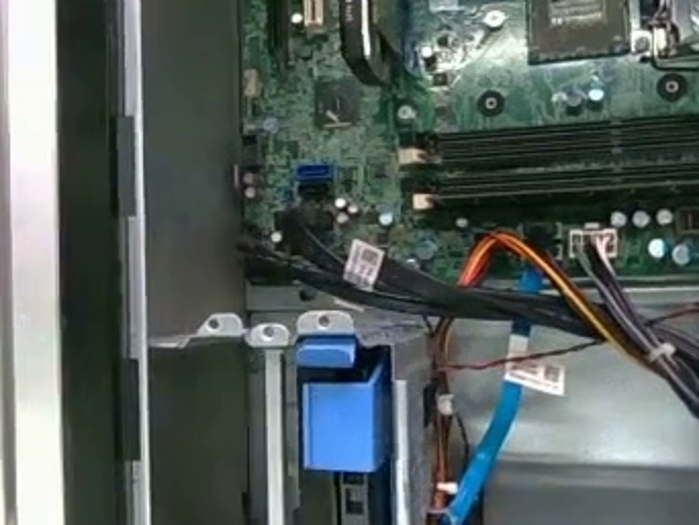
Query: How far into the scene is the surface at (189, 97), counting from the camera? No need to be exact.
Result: About 0.32 metres.
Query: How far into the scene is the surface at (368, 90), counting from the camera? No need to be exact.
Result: About 0.39 metres.
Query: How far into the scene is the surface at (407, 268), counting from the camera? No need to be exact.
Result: About 0.31 metres.
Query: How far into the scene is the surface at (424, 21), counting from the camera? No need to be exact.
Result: About 0.39 metres.
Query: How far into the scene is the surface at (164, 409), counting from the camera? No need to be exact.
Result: About 0.31 metres.
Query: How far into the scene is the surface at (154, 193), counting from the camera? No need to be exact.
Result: About 0.27 metres.
